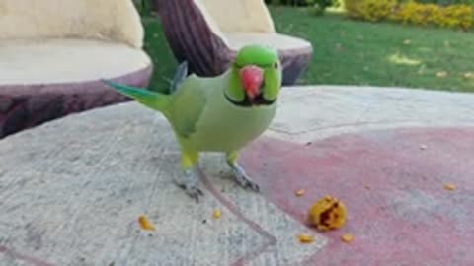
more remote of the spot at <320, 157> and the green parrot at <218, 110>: spot at <320, 157>
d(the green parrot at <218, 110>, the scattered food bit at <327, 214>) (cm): 11
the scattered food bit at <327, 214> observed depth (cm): 87
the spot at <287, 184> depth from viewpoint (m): 0.95
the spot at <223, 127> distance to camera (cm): 87
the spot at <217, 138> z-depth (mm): 880
